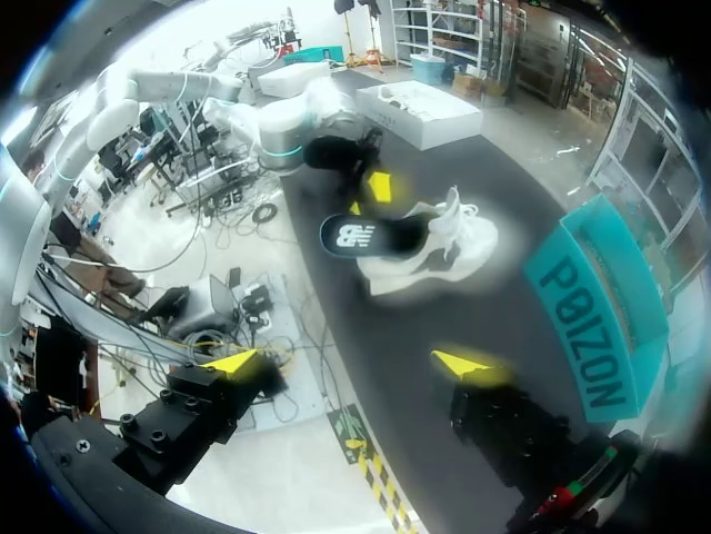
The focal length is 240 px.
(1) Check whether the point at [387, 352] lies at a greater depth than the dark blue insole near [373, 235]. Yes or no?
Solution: Yes
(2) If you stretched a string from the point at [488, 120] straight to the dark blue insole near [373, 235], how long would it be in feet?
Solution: The dark blue insole near [373, 235] lies at a distance from the point at [488, 120] of about 9.9 feet.
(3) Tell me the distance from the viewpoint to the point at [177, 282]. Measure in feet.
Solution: The scene depth at the point at [177, 282] is 4.8 feet.
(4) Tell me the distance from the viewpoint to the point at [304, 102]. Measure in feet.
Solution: The distance between the lens and the point at [304, 102] is 1.2 feet.
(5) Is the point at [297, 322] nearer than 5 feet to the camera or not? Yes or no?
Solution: Yes
